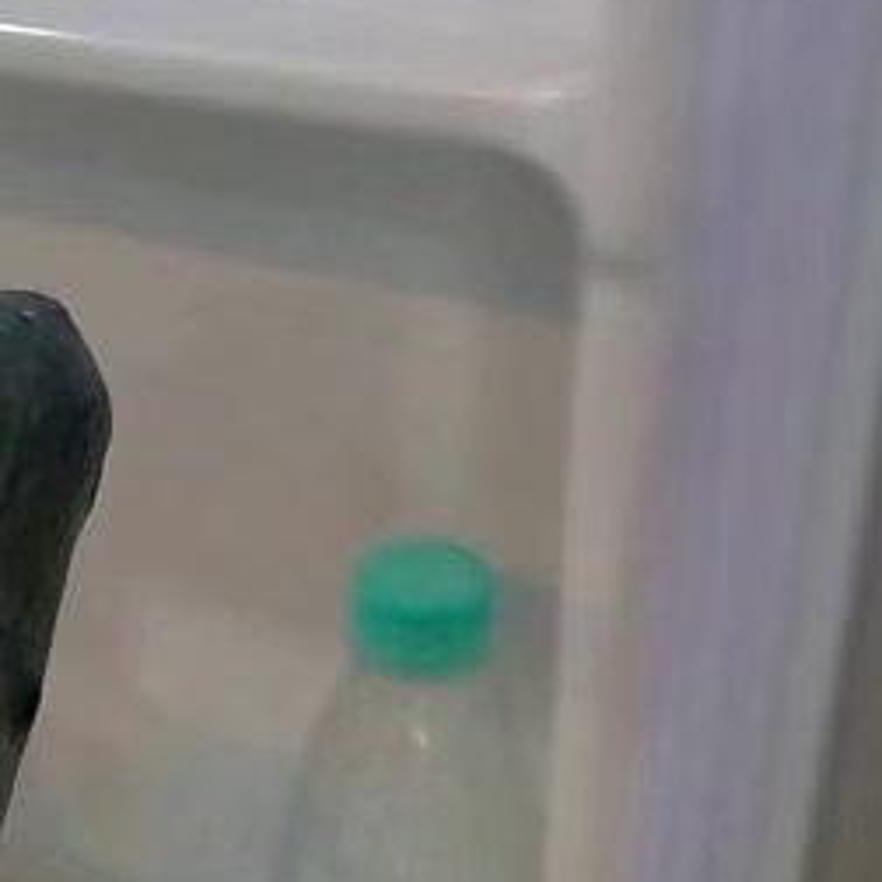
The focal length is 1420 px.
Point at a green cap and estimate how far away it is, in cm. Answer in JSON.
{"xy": [421, 586], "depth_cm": 27.2}
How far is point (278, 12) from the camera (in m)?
0.244
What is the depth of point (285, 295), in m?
0.298
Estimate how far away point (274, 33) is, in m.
0.234
